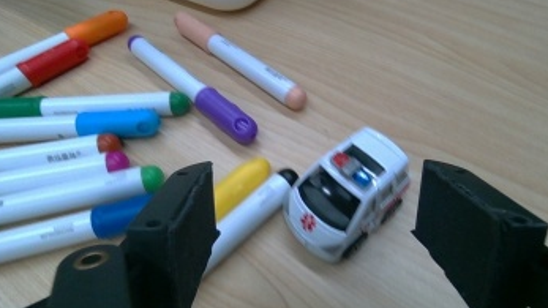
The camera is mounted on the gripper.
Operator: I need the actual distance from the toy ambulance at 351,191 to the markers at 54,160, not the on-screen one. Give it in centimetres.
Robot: 16.2 cm
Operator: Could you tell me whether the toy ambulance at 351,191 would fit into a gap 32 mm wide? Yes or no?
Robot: no
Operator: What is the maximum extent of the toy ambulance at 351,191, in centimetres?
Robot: close to 6.4 cm
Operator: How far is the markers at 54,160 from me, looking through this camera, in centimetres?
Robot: It's roughly 18.8 cm from the lens.
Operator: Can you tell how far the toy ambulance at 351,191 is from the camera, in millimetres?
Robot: The depth is 152 mm.
